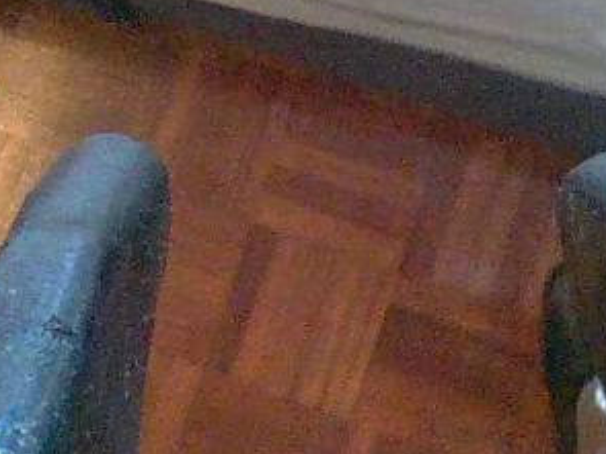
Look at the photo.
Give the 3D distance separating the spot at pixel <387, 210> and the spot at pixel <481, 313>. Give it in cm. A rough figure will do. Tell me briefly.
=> Estimated: 12 cm.
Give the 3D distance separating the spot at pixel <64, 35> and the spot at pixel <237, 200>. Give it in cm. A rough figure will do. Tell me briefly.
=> Estimated: 22 cm.
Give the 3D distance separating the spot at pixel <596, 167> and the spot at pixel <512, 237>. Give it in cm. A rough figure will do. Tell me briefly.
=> Estimated: 61 cm.
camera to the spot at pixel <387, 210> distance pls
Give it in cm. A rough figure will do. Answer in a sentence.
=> The spot at pixel <387, 210> sits about 71 cm away.
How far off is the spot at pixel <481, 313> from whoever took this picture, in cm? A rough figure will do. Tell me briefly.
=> Close to 70 cm.
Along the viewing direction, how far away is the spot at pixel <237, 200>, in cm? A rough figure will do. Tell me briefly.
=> Somewhere near 73 cm.
